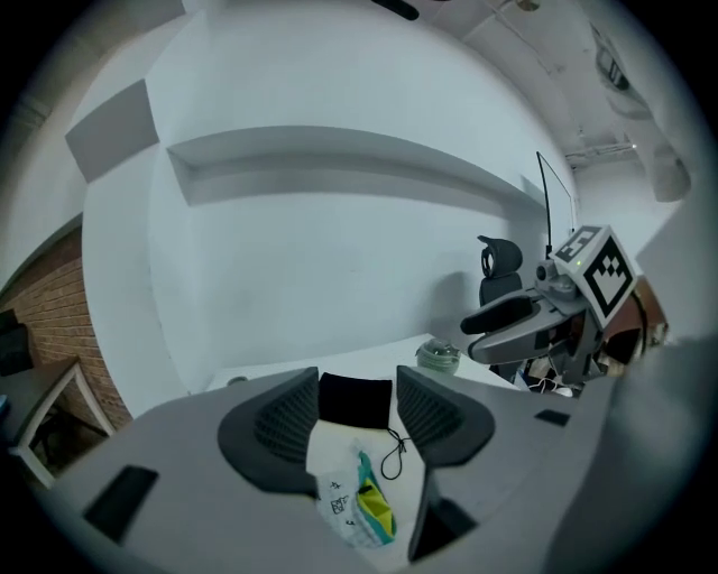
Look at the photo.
Relative to the camera, pixel (338, 318) is deeper than pixel (329, 437) by 36.2 centimeters.
Pixel (380, 197) lies at roughly 61.4 centimeters from the camera.
The estimated depth of pixel (292, 433) from the camera is 6.4 centimeters.
Looking through the camera, pixel (349, 307) is about 63.2 centimeters away.
Looking through the camera, pixel (312, 246) is about 56.5 centimeters away.
The depth of pixel (260, 335) is 53.9 centimeters.
